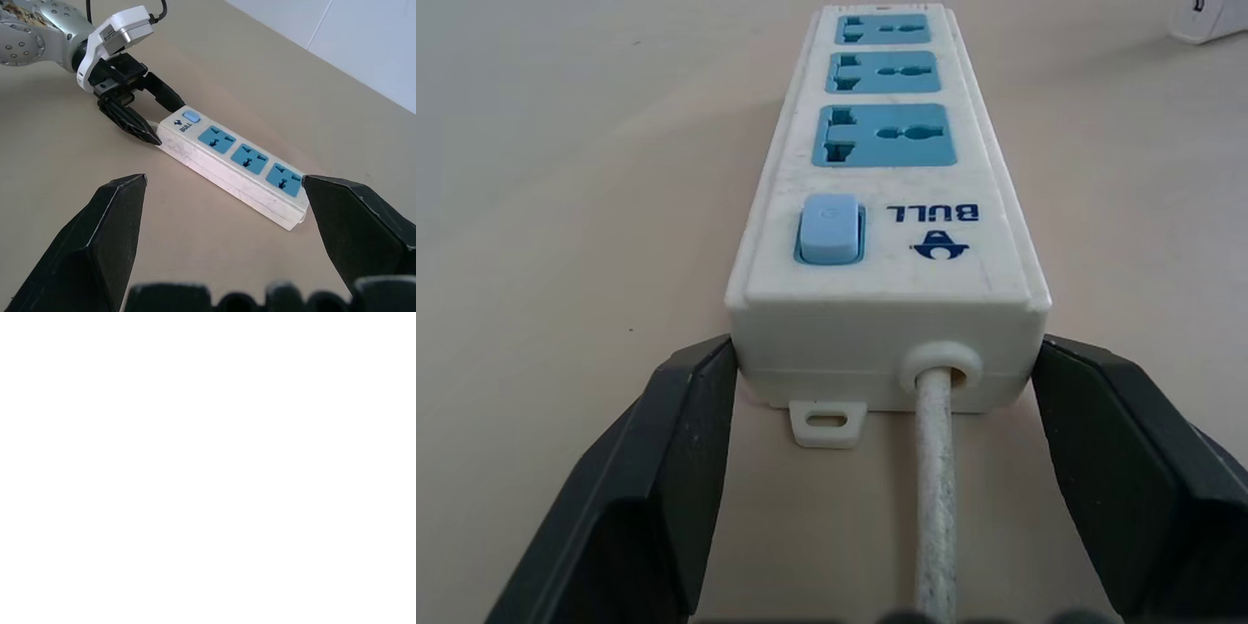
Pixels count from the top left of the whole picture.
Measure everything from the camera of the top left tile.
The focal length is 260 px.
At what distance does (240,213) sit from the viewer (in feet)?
0.887

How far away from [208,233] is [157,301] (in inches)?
8.07

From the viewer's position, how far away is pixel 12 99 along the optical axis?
0.291m

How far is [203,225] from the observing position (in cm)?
24.9

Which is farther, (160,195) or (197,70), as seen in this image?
(197,70)

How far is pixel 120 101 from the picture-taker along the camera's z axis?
0.302 metres

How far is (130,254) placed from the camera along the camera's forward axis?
0.081 m

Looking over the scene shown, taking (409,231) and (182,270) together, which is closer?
(409,231)

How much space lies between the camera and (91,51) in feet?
0.901

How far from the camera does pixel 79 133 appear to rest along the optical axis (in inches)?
11.17

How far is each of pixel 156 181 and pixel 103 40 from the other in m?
0.158

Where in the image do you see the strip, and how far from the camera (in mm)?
(234,162), 271 mm

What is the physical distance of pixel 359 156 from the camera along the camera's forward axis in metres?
0.413

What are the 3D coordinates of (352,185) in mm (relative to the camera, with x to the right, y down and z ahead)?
(44, 9, 76)

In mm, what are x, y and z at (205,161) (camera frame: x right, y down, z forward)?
(1, 6, 277)

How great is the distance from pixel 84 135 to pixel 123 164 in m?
0.057

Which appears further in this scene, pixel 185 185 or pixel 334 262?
pixel 185 185
